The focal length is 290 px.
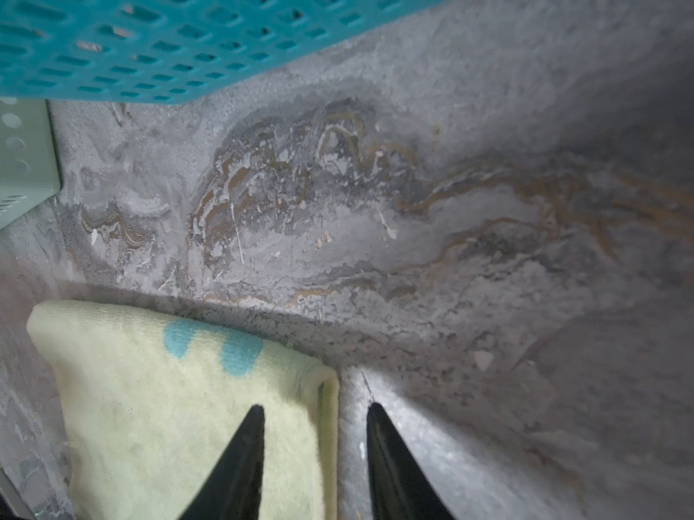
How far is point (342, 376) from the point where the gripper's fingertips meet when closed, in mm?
25

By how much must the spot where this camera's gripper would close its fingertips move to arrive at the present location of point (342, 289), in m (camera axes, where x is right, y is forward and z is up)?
(0.009, 0.018, 0.038)

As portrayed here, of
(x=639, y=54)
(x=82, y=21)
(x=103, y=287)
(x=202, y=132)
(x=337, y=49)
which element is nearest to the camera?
(x=82, y=21)

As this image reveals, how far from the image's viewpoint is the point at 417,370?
105 millimetres

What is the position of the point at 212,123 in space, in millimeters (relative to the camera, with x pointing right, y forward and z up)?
(-63, 129, 60)

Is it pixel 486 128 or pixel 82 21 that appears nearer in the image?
pixel 82 21

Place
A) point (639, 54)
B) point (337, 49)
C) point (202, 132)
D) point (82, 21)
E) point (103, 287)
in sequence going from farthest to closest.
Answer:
point (103, 287) → point (202, 132) → point (337, 49) → point (639, 54) → point (82, 21)

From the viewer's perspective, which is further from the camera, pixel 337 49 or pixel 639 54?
pixel 337 49

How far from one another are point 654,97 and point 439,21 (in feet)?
0.182

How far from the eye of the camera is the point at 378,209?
0.338ft

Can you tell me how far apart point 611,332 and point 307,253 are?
0.093 m

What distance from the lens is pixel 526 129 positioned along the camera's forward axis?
0.084 m

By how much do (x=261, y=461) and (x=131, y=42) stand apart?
0.392 feet

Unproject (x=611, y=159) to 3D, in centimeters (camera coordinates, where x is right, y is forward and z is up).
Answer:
(6.5, 7.9, 2.3)

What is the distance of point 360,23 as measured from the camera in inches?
3.38

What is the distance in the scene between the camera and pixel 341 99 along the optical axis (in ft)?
0.340

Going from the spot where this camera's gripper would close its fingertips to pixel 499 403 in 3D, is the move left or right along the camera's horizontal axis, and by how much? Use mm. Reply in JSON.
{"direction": "right", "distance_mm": 57}

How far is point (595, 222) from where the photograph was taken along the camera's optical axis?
3.21 inches

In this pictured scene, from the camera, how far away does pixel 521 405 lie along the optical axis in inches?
3.67

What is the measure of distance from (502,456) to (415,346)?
0.128ft

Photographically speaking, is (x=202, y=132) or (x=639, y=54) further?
(x=202, y=132)

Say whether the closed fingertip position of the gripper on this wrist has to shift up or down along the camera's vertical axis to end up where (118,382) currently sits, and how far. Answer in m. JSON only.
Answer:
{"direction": "down", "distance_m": 0.028}

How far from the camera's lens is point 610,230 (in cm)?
8.1

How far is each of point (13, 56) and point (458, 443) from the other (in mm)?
160

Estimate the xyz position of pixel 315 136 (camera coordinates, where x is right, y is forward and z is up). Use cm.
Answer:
(-1.3, 10.9, 4.4)

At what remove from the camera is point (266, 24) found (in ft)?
0.242
